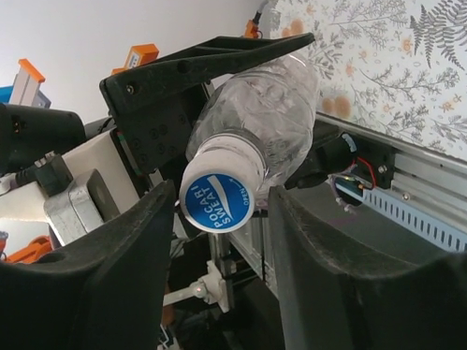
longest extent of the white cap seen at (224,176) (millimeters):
40
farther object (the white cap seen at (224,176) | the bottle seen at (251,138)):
bottle
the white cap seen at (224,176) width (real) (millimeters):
27
